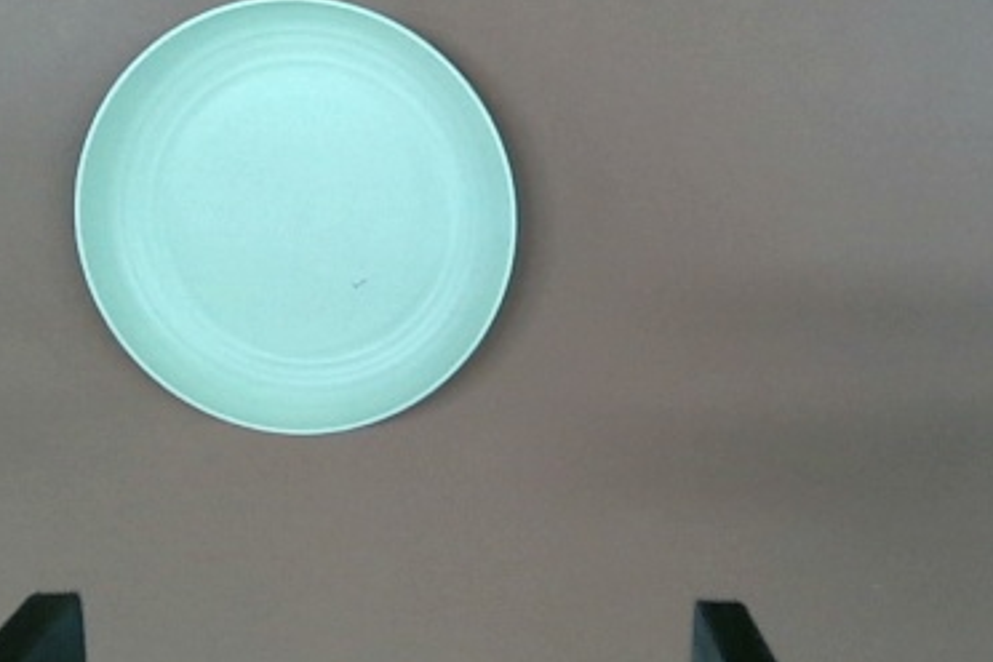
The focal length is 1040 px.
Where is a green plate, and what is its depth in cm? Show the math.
Location: (294, 214)
Edge pixels: (76, 216), (513, 216)
Apparent size = 513 - 76 = 437 px
Actual size ≈ 22.6 cm
Distance = focal length × actual size / apparent size = 1040 × 22.6 / 437 = 53.8 cm
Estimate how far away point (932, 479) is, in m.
0.564
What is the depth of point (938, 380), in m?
0.555
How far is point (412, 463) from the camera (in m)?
0.571
